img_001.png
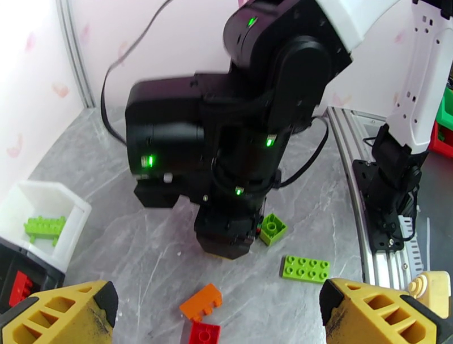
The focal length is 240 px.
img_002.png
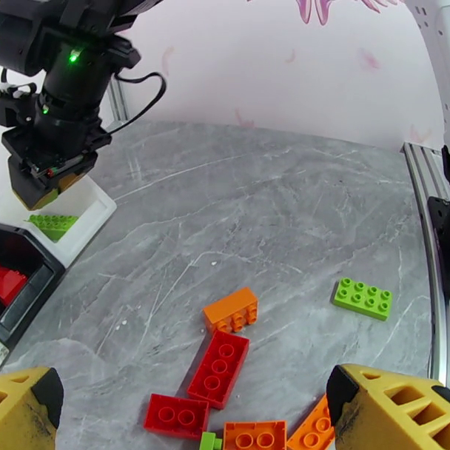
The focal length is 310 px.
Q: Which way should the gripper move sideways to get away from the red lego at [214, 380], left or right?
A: left
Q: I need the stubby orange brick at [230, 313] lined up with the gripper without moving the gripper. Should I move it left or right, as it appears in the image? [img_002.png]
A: left
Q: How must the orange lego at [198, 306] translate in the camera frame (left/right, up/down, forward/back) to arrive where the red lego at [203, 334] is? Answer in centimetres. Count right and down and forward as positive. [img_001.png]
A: [0.5, 3.1, -1.4]
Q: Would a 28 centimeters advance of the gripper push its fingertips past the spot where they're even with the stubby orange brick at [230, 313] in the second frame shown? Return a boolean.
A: True
